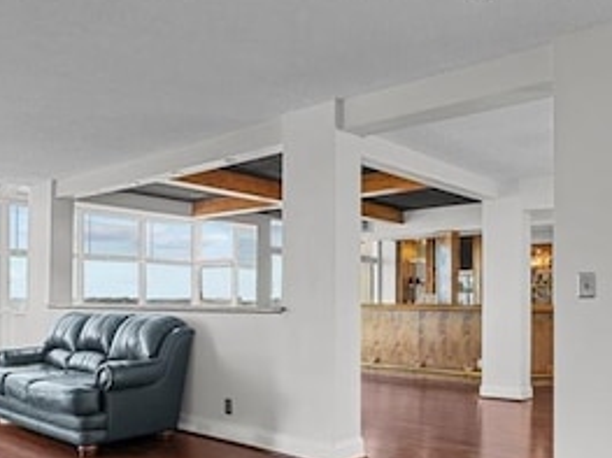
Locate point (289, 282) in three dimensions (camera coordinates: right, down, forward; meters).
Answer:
(-0.12, 0.42, 4.62)

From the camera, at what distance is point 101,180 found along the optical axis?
6.77 m

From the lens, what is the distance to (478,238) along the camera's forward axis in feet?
32.0

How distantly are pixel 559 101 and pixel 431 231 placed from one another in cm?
571

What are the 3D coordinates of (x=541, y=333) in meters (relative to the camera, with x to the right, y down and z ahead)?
(3.16, 1.44, 8.19)

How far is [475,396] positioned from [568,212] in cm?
448

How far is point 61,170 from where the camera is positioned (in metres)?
6.91

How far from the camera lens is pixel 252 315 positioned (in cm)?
492

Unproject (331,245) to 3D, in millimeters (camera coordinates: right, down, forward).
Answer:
(182, 140, 4344)

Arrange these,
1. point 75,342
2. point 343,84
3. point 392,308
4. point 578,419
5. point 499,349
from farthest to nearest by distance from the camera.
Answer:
point 392,308 > point 499,349 > point 75,342 > point 343,84 > point 578,419

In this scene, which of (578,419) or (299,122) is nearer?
(578,419)

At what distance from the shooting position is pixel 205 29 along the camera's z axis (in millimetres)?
3298

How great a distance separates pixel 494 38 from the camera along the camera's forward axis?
3.35 meters

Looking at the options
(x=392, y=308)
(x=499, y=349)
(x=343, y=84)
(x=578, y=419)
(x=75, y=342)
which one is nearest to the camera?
(x=578, y=419)

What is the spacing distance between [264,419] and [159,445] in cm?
89

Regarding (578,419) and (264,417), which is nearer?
(578,419)

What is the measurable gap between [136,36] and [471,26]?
5.58ft

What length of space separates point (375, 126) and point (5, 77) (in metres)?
2.36

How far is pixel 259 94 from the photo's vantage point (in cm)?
429

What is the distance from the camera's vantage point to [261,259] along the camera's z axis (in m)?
10.9

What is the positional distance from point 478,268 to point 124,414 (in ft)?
21.3

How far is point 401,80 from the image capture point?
13.1 feet

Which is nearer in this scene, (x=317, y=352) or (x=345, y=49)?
(x=345, y=49)
